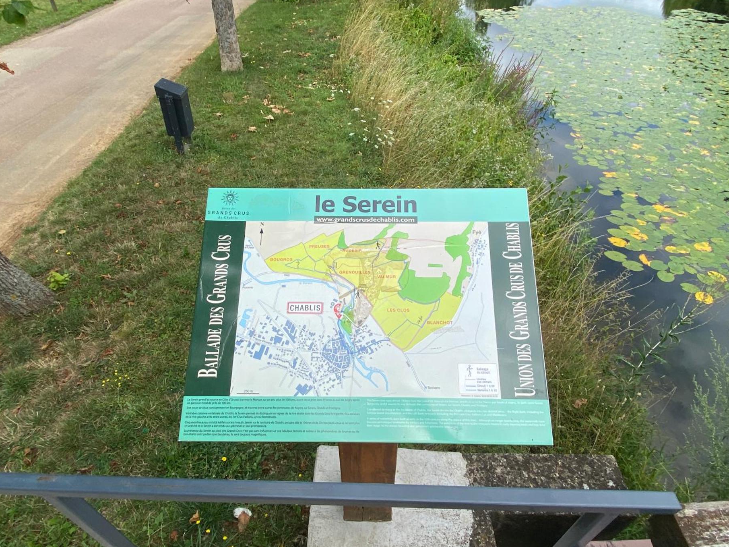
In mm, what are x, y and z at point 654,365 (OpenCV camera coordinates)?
(2640, 841, 4002)

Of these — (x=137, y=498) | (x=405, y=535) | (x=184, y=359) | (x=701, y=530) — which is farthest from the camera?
(x=184, y=359)

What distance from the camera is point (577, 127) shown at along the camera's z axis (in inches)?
270

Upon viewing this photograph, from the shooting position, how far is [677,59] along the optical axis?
8996mm

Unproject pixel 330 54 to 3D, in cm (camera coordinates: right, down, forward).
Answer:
(-63, -402, 804)

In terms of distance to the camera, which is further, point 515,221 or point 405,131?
point 405,131

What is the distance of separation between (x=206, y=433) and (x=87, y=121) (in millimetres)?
6162

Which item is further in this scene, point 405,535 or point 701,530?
point 405,535

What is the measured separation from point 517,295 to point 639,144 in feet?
20.3

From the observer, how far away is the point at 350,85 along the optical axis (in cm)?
689

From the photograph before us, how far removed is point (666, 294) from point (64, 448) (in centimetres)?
532

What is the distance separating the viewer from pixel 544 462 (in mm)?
2497

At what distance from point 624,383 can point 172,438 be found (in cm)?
325

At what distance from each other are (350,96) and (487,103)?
2061mm

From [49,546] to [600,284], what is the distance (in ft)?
15.9

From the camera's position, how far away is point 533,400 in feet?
5.12

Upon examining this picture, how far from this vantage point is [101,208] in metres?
4.35

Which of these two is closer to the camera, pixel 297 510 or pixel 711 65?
pixel 297 510

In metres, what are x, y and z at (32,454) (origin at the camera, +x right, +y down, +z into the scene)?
(-1.95, 1.06, 2.58)

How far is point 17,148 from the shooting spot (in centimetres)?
546

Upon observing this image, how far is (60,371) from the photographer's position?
2990 millimetres

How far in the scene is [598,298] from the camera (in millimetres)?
3807

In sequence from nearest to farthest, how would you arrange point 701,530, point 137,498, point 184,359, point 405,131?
1. point 137,498
2. point 701,530
3. point 184,359
4. point 405,131
